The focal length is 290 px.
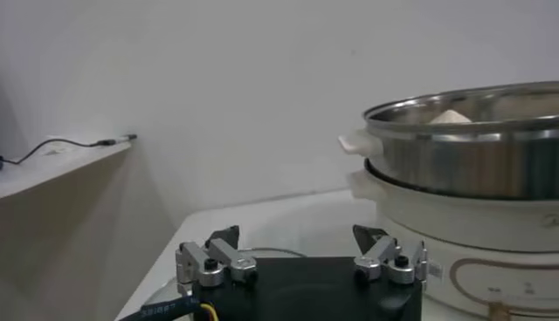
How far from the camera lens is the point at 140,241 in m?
0.76

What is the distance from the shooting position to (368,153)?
0.35 m

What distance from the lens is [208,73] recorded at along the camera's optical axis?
655 millimetres

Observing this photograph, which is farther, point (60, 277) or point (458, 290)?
point (60, 277)

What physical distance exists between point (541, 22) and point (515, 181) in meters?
0.63

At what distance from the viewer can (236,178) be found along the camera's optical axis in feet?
2.36

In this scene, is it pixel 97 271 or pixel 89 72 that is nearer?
pixel 89 72

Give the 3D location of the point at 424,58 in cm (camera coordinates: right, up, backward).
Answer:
(32.4, 23.7, -64.6)

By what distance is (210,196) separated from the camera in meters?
0.73

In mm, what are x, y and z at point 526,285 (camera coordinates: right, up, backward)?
(230, -115, -268)

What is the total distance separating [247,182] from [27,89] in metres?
0.56

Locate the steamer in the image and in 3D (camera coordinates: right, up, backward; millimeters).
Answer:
(472, 148), at (170, 13, -255)

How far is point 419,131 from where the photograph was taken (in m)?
0.28

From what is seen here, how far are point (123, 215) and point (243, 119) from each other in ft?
1.34

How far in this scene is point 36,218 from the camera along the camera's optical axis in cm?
74.5

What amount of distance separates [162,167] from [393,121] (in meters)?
0.55

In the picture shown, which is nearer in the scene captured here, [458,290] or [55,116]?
[458,290]

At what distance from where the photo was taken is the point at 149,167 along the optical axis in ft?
2.33
